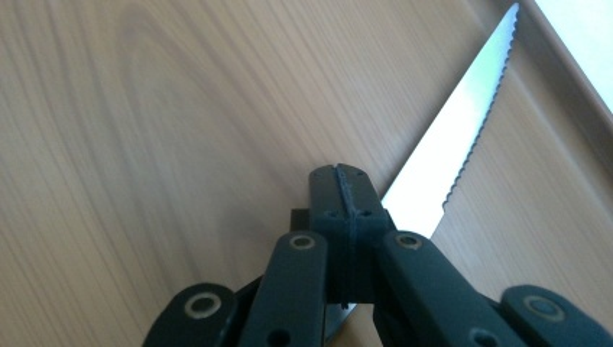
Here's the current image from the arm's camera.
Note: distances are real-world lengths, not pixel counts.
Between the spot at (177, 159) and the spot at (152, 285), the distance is 4.7 centimetres.
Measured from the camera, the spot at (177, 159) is 11.7 centimetres away.
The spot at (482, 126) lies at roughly 11.0 centimetres from the camera.
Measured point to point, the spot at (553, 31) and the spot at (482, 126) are 3.8 centimetres apart.
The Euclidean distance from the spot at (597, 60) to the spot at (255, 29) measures 12.5 centimetres.
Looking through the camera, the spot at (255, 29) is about 11.8 centimetres away.
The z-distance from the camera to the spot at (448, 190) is 11.0 centimetres.
